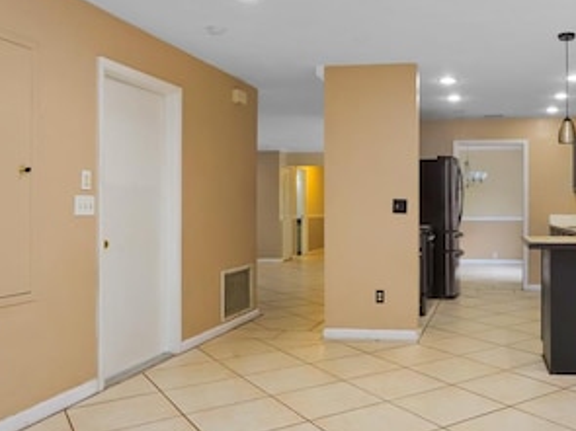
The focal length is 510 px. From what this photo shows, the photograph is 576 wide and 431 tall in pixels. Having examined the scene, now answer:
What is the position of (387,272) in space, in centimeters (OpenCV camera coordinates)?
(91, 51, 445)

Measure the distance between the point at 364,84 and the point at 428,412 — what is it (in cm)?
285

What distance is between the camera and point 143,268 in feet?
14.0

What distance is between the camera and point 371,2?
3.12 meters

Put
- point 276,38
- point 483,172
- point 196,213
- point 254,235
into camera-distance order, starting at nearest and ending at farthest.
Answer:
point 276,38 < point 196,213 < point 254,235 < point 483,172

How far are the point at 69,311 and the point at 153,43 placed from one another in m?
1.99

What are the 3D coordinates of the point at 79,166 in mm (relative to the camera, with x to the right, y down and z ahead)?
(-1188, -300, 3517)

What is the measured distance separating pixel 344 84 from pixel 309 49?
1.74ft

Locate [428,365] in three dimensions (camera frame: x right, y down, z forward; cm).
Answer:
(106, 112, 366)

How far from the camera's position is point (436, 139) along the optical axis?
7.17m

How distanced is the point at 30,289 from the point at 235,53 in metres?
2.33

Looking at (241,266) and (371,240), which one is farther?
(241,266)

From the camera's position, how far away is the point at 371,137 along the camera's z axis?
446 centimetres

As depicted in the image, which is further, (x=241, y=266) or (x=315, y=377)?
(x=241, y=266)

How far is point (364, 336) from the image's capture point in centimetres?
455

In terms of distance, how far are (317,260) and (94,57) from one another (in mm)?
8612

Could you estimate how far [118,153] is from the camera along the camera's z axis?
4.00 m

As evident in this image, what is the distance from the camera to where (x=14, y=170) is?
3.12 m

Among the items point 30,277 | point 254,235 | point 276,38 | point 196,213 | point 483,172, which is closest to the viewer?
point 30,277

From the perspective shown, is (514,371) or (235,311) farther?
(235,311)

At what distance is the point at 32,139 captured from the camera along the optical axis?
3210 millimetres

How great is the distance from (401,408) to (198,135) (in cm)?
291

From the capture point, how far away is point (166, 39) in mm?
4215
